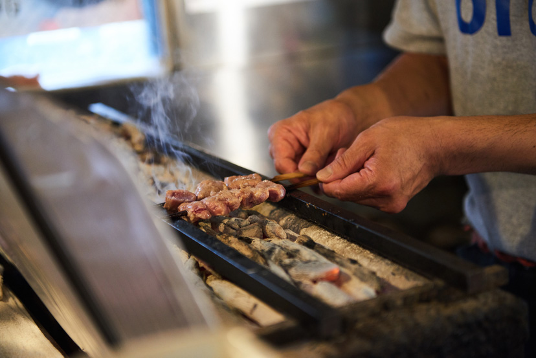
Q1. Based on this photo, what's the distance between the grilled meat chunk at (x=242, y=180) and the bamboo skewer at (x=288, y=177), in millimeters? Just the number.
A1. 52

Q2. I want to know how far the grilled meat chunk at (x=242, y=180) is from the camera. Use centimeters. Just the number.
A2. 77

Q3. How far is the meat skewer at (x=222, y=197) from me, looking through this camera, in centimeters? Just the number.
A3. 72

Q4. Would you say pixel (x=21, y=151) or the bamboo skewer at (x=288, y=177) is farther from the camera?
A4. bamboo skewer at (x=288, y=177)

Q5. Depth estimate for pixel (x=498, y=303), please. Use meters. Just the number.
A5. 0.55

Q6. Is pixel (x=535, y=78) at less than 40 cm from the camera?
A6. No.

